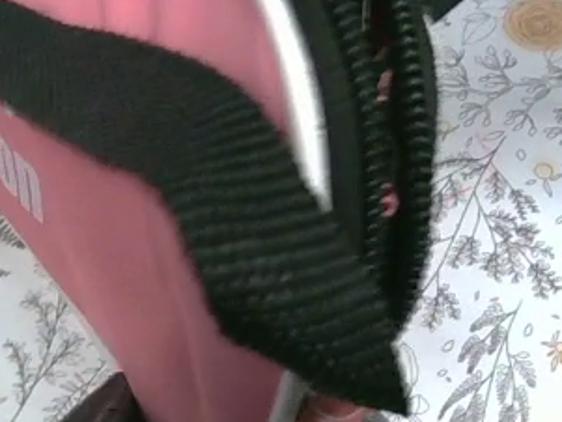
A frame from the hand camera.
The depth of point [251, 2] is 0.090 m.
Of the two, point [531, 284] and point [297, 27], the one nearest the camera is point [297, 27].
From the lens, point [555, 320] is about 0.333 m away.
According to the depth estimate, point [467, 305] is 0.338 m from the camera.
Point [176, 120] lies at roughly 0.092 m from the camera.
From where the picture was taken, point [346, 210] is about 0.083 m away.
